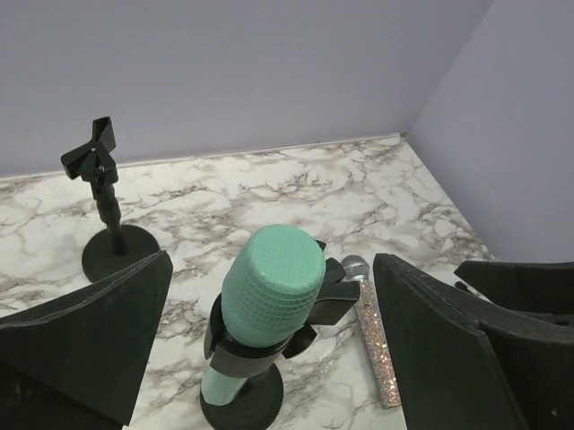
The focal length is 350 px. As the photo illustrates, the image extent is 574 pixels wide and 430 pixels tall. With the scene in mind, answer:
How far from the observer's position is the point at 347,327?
556mm

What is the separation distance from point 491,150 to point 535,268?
21.70 inches

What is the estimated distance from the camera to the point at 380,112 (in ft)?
2.67

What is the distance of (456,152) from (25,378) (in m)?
0.88

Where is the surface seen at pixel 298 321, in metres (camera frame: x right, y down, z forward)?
(0.004, 0.046, 0.158)

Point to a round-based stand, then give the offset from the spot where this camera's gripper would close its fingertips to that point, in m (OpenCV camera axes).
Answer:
(242,403), offset (-0.054, 0.217, 0.297)

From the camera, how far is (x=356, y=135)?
85.0 cm

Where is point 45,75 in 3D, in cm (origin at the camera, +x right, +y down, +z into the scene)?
(-33.5, -19.7, 47.7)

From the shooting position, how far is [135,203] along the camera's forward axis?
1.961ft

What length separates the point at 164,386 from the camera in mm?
449

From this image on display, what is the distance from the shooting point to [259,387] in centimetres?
46.2

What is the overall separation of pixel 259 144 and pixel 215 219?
0.713 ft

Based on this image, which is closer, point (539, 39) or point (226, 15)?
point (226, 15)

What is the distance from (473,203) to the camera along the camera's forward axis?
31.00 inches

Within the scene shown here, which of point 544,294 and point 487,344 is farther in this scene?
point 544,294

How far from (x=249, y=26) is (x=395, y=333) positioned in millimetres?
536

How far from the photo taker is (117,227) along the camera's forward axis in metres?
0.47

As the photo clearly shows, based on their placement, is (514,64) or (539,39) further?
(514,64)

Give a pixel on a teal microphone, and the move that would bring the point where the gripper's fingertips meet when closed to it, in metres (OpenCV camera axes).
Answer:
(269, 291), offset (-0.002, 0.010, -0.010)
